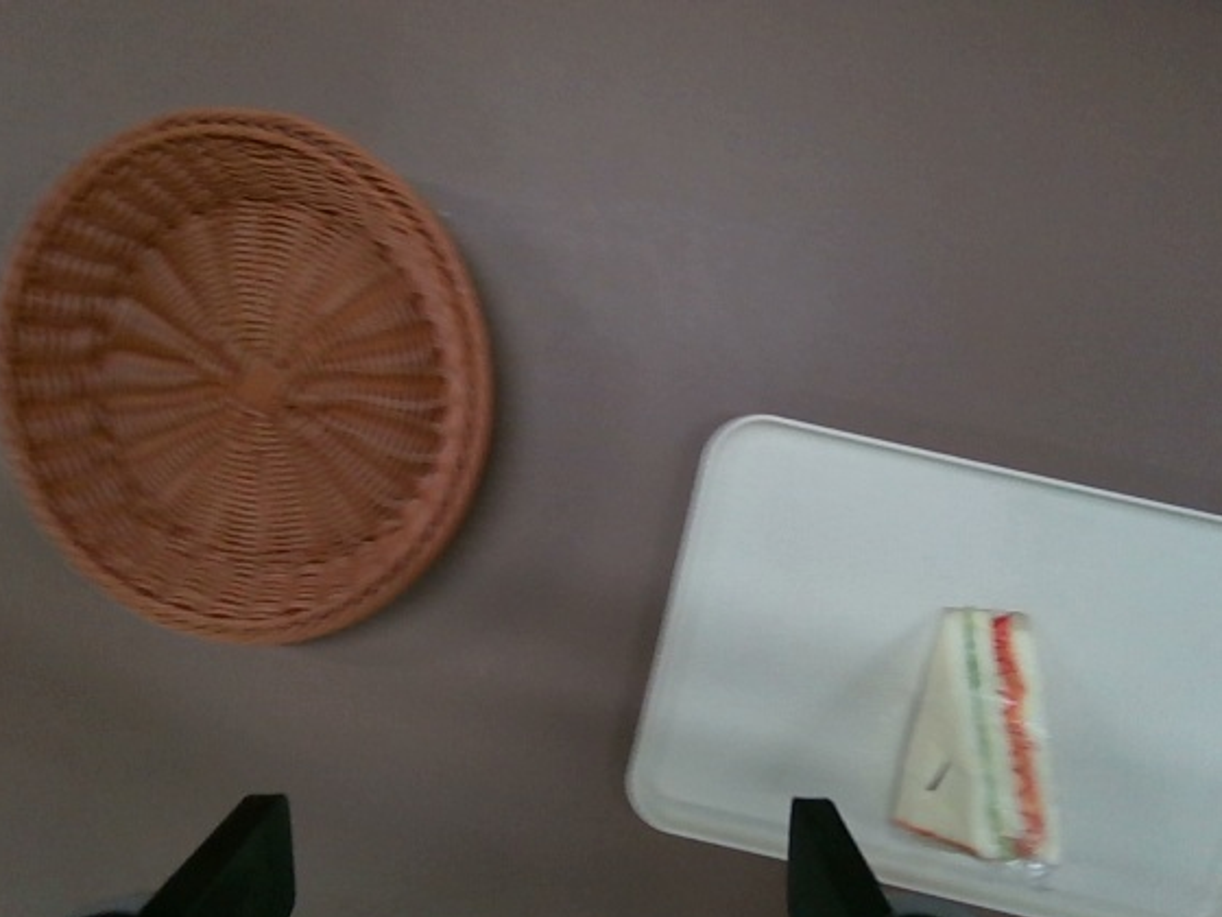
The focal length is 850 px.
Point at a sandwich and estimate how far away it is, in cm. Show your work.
Location: (976, 734)
Opposite edges: (973, 855), (997, 612)
Size in the image = √((997 - 973)² + (855 - 612)²) = 244 px
Physical size ≈ 14.1 cm
Distance = focal length · physical size / size in the image = 850 · 14.1 / 244 = 49.1 cm
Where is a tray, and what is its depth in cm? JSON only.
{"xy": [780, 566], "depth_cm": 51.0}
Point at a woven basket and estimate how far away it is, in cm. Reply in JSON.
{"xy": [245, 405], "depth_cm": 51.1}
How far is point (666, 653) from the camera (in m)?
0.522
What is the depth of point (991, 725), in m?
0.451
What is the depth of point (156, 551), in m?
0.514
